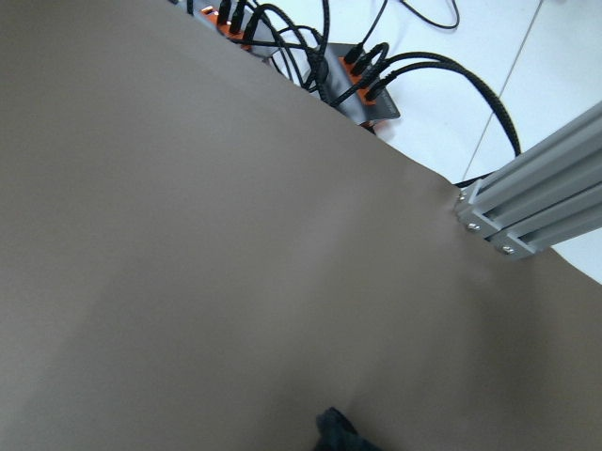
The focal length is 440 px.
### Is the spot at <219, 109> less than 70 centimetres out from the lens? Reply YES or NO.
YES.

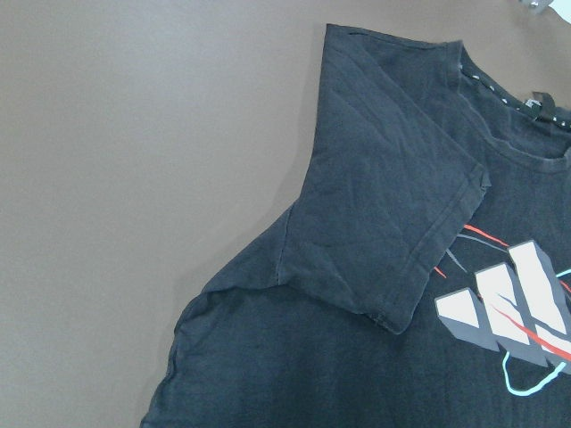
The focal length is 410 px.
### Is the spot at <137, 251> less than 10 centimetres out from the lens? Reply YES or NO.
NO.

